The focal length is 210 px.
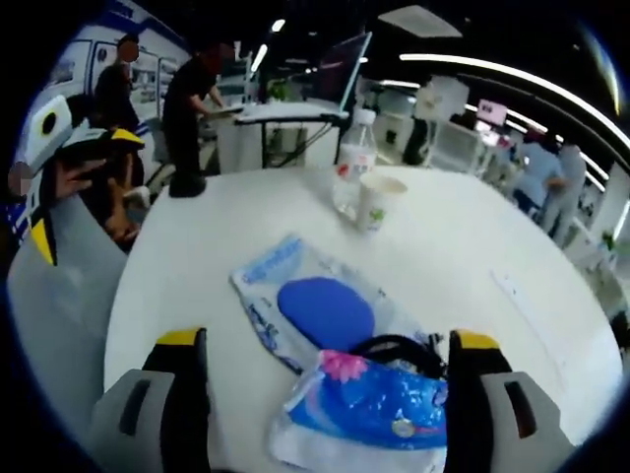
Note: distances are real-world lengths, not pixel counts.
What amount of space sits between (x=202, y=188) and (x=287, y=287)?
316 millimetres

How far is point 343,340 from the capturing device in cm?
17.7

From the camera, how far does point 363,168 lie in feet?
1.022

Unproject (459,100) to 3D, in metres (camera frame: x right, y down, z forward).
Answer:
(2.857, -2.990, 2.989)

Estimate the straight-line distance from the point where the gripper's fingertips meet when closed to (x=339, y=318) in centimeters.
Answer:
7.0

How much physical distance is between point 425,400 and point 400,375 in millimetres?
33

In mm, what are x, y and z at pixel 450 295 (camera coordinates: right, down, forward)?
(171, 74, 241)

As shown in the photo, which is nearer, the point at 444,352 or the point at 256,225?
the point at 444,352

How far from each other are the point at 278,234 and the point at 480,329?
1.043 ft

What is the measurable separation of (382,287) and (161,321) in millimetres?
266

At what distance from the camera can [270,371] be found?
0.155 metres

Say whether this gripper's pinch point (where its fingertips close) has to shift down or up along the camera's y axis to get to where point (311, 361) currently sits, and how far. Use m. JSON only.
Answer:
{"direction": "down", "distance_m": 0.052}

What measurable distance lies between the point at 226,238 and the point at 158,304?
0.140 m

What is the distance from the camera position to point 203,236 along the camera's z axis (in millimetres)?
280

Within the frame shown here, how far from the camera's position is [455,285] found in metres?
0.256

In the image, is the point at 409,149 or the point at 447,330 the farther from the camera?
the point at 409,149

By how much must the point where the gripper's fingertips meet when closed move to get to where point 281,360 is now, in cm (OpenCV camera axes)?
(-5.1, 5.4, 3.9)

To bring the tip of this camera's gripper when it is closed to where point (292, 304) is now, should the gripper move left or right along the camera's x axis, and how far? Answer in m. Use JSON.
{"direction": "left", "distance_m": 0.043}

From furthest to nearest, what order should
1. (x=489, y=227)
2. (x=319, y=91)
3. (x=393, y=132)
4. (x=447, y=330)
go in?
(x=393, y=132) → (x=319, y=91) → (x=489, y=227) → (x=447, y=330)

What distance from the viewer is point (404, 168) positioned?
0.622 metres

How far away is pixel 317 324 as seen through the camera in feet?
0.619

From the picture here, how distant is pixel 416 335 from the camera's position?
18.3cm

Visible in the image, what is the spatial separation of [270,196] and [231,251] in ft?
0.525

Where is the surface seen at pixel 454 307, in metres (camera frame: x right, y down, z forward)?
(0.169, 0.088, 0.225)

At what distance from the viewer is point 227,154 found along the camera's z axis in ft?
5.021

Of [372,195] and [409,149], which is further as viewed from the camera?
[409,149]

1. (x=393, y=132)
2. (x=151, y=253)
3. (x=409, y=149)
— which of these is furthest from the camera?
(x=393, y=132)
